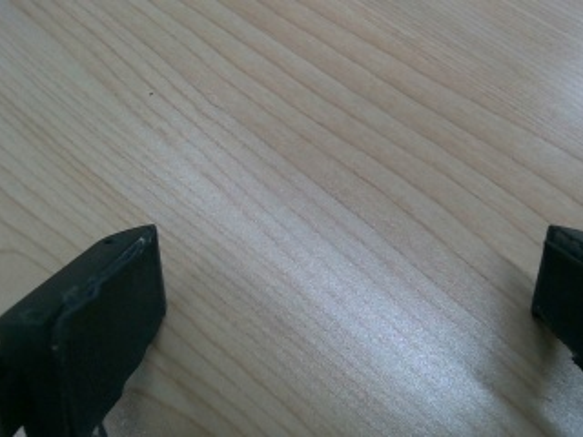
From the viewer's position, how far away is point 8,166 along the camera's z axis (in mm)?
122

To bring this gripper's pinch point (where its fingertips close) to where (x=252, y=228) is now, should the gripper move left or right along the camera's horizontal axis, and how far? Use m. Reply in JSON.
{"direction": "left", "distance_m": 0.025}

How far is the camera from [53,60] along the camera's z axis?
0.142 meters

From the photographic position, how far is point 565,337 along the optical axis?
75 mm

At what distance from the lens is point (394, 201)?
0.110 meters

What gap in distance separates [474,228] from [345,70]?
0.068m

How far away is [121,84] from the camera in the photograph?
0.135 metres

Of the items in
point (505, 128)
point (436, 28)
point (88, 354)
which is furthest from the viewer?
point (436, 28)

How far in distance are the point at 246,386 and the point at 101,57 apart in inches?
4.81

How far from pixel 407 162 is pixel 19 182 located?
0.374ft

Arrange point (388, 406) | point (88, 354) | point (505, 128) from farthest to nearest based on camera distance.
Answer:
point (505, 128)
point (388, 406)
point (88, 354)

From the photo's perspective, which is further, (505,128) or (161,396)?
(505,128)

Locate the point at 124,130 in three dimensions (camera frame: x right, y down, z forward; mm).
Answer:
(-52, -28, 126)

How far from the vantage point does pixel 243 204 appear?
11.2cm

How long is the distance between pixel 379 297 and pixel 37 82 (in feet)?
0.435

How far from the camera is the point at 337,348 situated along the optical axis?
93 millimetres

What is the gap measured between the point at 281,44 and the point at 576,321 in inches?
4.79

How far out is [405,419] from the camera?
0.281 feet

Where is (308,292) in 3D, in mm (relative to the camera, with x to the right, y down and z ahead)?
(5, 19, 100)

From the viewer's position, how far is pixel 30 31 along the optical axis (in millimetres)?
150

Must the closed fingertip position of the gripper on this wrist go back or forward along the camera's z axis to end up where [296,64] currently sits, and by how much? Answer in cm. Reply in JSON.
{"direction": "forward", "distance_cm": 2.4}

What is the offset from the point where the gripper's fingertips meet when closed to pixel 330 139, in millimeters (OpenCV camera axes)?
(-3, -33, 9)

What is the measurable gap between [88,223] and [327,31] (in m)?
0.103

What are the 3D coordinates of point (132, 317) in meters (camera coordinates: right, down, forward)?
(-0.030, 0.019, 0.077)

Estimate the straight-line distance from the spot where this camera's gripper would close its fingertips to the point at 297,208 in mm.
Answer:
17

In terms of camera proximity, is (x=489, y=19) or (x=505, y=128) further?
(x=489, y=19)

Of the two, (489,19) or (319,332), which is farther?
(489,19)
